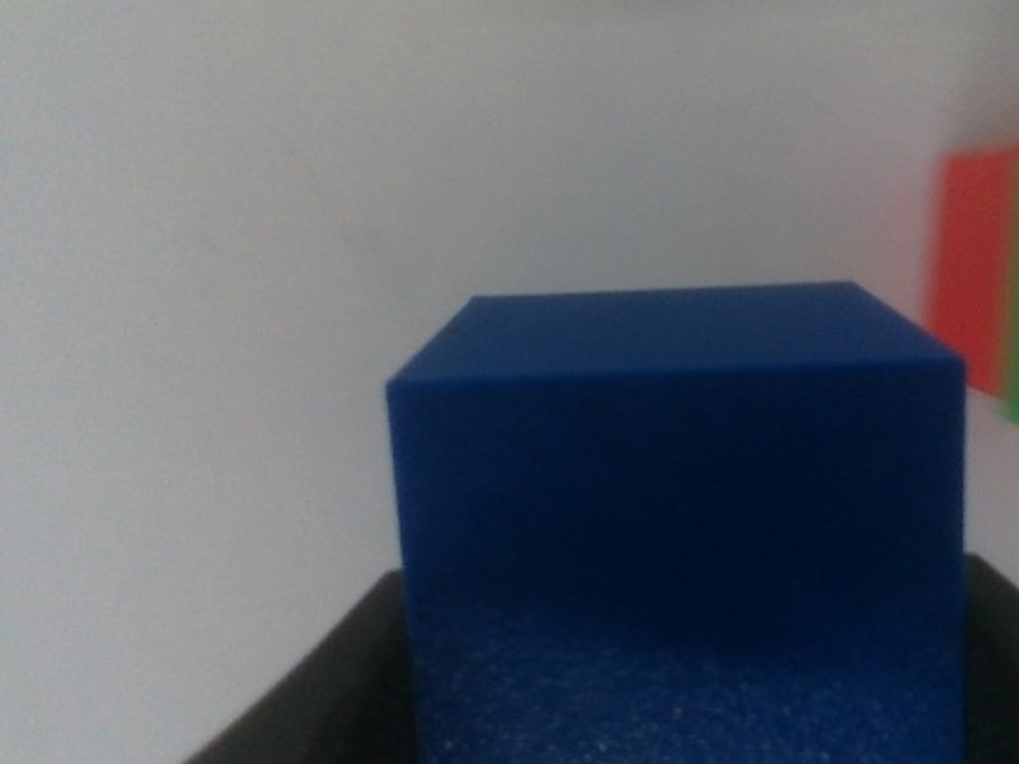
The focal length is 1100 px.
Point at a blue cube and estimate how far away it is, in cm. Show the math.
Position in the image: (680, 539)
Opposite edges: (401, 545), (961, 545)
Span in pixels = 961 - 401 = 560 px
Actual span ~ 5.2 cm
Depth = focal length * actual span / span in pixels = 1100 * 5.2 / 560 = 10.2 cm
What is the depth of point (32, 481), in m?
0.24
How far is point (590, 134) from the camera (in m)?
0.24
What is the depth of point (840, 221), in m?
0.25
